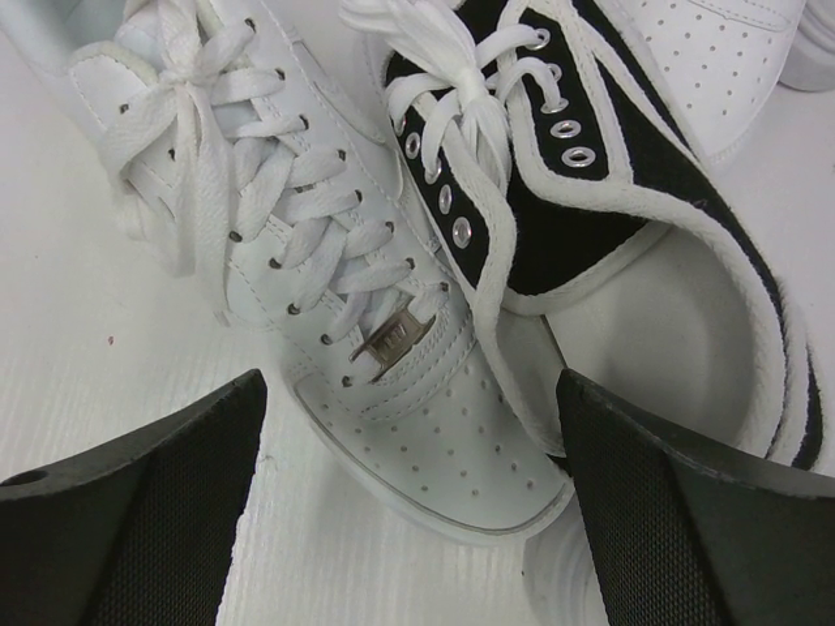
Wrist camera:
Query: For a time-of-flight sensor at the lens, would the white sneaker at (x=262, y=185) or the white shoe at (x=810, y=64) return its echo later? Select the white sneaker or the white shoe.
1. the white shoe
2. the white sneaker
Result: 1.
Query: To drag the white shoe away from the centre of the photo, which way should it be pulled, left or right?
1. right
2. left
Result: 1.
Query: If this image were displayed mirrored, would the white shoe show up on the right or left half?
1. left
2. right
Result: 1.
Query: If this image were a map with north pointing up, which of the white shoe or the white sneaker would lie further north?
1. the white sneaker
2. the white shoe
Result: 2.
